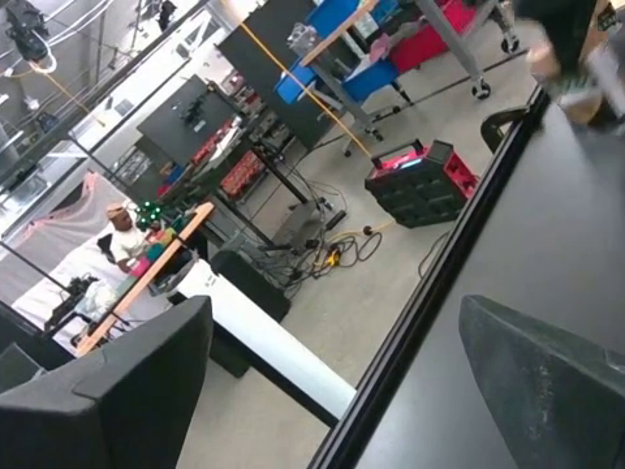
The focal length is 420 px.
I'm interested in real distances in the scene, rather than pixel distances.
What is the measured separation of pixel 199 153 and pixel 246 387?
1701 millimetres

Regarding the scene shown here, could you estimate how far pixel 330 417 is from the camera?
148.5 centimetres

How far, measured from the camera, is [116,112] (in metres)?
3.785

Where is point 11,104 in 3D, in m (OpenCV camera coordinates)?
(-2.631, -1.130, 3.572)

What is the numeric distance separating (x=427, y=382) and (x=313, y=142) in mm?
4829

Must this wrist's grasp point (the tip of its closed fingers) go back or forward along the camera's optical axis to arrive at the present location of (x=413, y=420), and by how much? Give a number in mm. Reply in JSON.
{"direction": "forward", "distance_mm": 308}

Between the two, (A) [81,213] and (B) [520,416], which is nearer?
(B) [520,416]

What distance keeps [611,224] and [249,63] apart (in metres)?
4.721

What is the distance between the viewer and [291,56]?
396.8 centimetres

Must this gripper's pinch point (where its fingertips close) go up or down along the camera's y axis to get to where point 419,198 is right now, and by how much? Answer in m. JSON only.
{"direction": "up", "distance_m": 0.203}

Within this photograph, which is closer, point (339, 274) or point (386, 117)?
point (339, 274)

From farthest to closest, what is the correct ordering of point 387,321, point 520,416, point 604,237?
point 387,321 → point 604,237 → point 520,416

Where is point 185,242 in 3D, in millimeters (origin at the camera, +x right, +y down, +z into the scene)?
(-843, 56, 2771)

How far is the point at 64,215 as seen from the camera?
10.975ft

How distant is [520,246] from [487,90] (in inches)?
110.69

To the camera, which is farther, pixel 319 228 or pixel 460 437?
pixel 319 228

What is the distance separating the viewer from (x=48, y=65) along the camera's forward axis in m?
3.573

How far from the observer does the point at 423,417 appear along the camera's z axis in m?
0.411

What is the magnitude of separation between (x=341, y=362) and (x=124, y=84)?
3.313m

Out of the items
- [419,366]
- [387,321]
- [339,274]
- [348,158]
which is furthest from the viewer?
[348,158]

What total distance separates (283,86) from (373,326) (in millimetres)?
2496

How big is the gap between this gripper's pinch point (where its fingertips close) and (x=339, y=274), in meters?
2.596

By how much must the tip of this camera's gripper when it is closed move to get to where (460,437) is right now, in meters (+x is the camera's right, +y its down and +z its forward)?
(0.122, 0.157, 0.259)

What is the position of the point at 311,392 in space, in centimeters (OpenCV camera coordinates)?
(-0.3, 54.4, 144.3)

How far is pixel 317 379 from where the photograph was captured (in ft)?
4.767

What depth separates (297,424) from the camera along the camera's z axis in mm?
1963

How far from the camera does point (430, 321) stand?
502 mm
